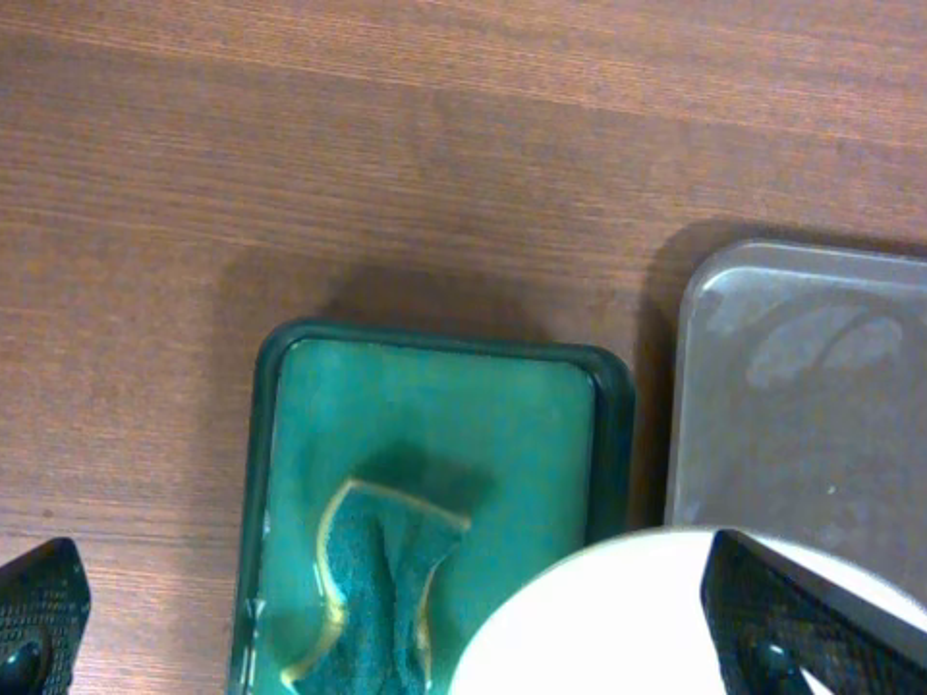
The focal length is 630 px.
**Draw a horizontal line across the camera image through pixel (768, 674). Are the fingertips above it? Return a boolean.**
True

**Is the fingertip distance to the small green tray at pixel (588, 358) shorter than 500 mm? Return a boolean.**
True

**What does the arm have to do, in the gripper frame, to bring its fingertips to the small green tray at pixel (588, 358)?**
Right: 99 mm, down: 76 mm, forward: 222 mm

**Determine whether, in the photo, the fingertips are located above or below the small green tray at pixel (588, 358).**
Below

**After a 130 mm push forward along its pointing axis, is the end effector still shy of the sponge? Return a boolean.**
True

